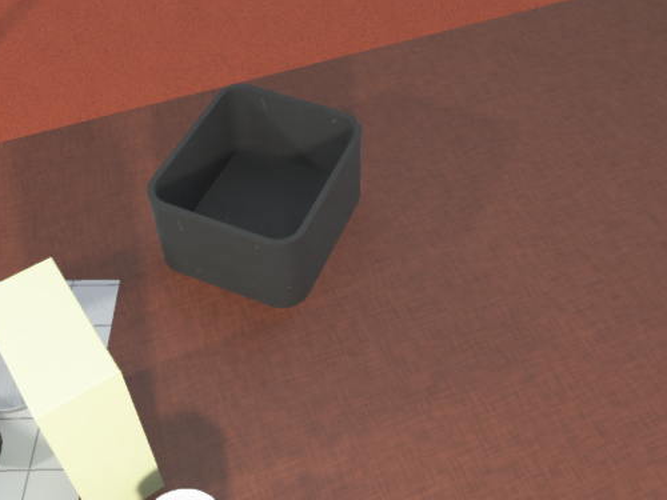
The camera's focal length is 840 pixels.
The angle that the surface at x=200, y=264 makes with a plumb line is 0°.
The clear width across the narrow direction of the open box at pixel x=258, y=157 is 0.14 metres.
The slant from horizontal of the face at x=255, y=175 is 0°.
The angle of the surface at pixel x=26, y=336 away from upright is 90°.
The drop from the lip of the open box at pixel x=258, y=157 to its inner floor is 0.09 metres.
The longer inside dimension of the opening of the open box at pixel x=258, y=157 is 0.16 metres.
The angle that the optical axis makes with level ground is 53°.
